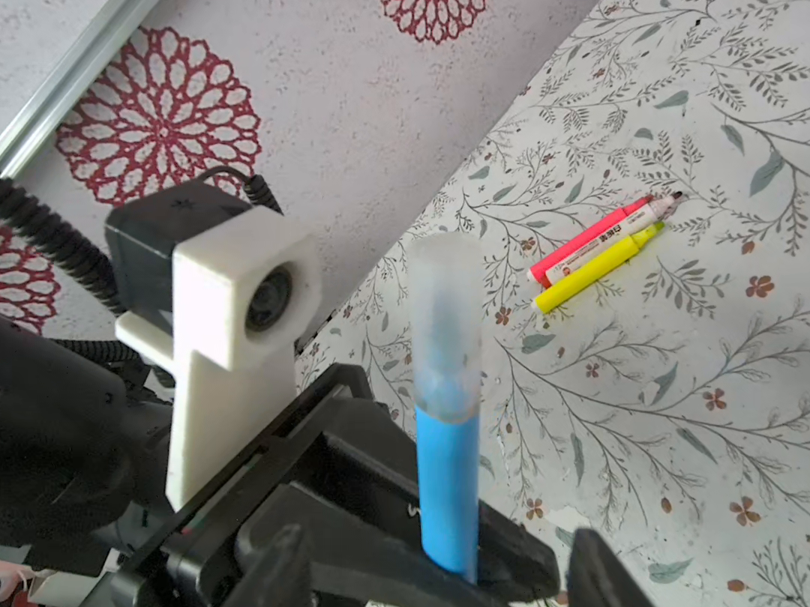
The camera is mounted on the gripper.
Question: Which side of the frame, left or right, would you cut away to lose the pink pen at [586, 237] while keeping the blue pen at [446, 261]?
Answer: right

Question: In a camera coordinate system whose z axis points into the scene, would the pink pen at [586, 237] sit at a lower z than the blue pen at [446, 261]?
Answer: no

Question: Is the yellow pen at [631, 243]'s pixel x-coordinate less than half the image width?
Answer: no

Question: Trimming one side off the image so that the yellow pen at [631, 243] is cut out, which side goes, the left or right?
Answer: right

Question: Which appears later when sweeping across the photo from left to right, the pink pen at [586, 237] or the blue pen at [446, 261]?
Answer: the pink pen

